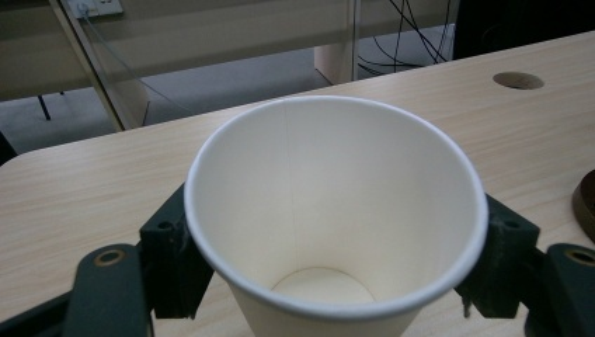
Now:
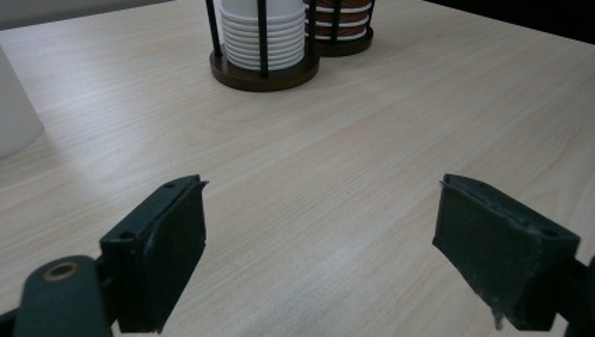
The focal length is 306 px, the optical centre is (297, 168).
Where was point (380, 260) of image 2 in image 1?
out of view
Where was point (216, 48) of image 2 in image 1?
out of view
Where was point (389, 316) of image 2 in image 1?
out of view
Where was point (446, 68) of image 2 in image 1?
out of view
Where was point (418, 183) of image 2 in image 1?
out of view
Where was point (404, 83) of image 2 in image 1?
out of view
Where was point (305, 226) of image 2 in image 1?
out of view
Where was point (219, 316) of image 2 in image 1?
out of view
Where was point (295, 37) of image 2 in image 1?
out of view
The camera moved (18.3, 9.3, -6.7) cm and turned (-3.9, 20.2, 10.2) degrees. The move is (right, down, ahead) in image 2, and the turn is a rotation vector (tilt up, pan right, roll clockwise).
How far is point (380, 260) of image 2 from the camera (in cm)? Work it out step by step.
Same point in image 1: out of view, so can't triangulate
Estimated depth: about 15.2 cm
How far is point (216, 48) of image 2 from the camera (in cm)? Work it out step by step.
Same point in image 1: out of view, so can't triangulate
Estimated depth: about 28.9 cm
